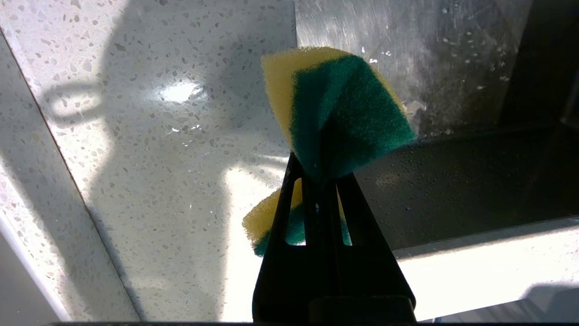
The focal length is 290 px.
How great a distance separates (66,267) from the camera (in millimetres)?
177

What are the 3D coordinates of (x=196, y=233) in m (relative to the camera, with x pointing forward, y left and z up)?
(0.229, 0.071, -0.050)

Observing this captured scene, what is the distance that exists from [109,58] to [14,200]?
0.297ft

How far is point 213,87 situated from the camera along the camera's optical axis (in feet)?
0.60

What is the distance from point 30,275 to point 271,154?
15.9cm

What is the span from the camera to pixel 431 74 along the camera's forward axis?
43.0 centimetres

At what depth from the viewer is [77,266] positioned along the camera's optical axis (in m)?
0.19

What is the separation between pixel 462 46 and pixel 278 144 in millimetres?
373

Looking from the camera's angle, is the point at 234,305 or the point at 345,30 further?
the point at 345,30

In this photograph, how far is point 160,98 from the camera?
182mm

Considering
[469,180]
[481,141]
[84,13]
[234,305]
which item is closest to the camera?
[84,13]

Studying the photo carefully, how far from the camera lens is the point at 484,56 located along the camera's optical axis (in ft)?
1.42

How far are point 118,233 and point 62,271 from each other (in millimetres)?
46

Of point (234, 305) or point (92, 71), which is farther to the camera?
point (234, 305)

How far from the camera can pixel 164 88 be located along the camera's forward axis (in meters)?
0.18

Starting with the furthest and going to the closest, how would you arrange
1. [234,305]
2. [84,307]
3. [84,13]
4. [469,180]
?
[469,180] → [234,305] → [84,307] → [84,13]

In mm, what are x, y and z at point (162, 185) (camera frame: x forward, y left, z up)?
(207, 88, -11)

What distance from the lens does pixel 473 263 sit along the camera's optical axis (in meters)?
0.29

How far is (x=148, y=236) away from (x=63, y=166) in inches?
2.94

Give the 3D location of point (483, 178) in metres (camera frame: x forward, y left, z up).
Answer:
(0.381, -0.255, -0.012)

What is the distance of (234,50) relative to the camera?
17.6 cm

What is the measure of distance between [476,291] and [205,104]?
1.099ft

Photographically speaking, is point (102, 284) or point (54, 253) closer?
point (54, 253)
